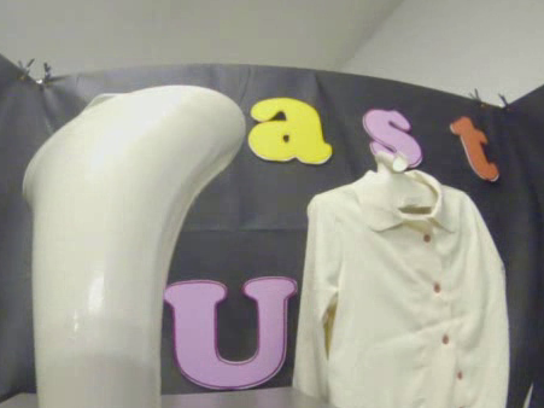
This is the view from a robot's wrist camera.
From this vantage point, how far off is the cream button-up shirt @ [411, 322]? Answer in a sentence.
The distance from the camera to the cream button-up shirt @ [411, 322] is 61.7 cm.
I'd like the distance from the camera to the spot at pixel [192, 308]. Answer in a sentence.
The spot at pixel [192, 308] is at a depth of 87.0 cm.
Is the camera closer to the spot at pixel [198, 403] than to the spot at pixel [302, 246]? (Y/N)
Y
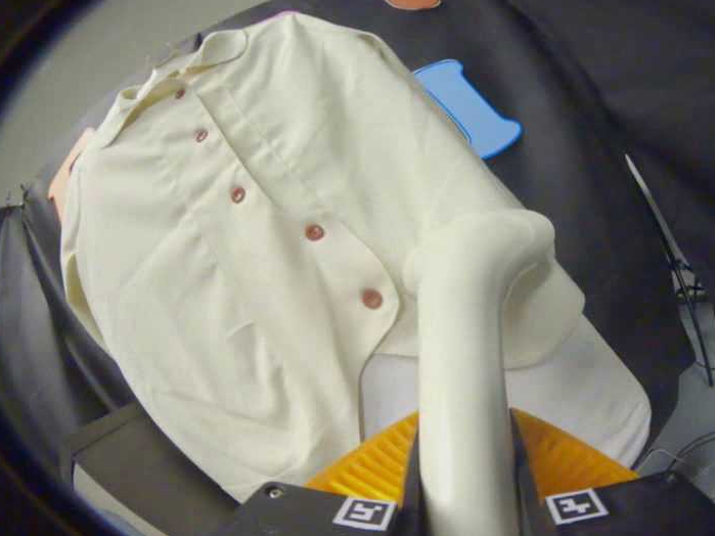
From this vantage point, how far off is the cream shirt @ [238, 252]? Answer in a sentence.
The distance from the camera to the cream shirt @ [238, 252] is 26.1 cm.
I'd like the distance from the camera to the spot at pixel [318, 222]. Answer in a sentence.
The spot at pixel [318, 222] is at a depth of 26.3 cm.
Is the camera closer to the dark booth wall @ [688, 98] than to the spot at pixel [461, 435]? (Y/N)
N
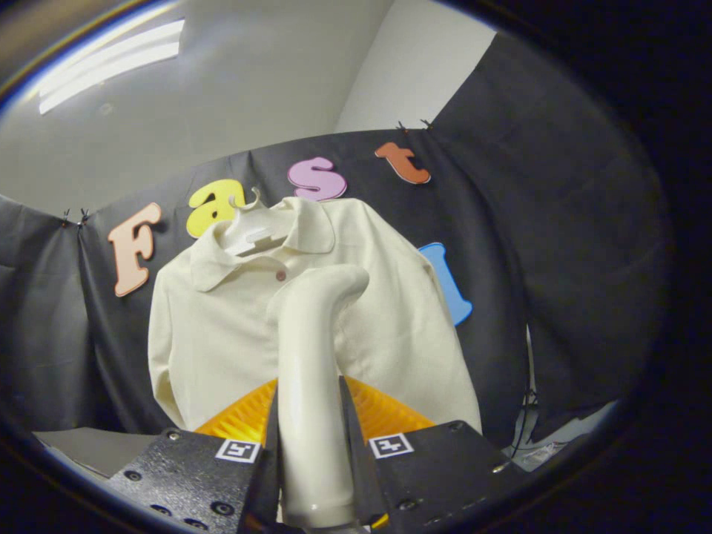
From this vantage point, how far off is the spot at pixel [429, 429]? Answer in a sentence.
The distance from the camera to the spot at pixel [429, 429] is 6.8 cm.
I'd like the distance from the camera to the spot at pixel [431, 386]. Answer in a sentence.
The spot at pixel [431, 386] is at a depth of 28.2 cm.
Is the camera closer to the spot at pixel [441, 326] than to the spot at pixel [290, 423]? (Y/N)
N
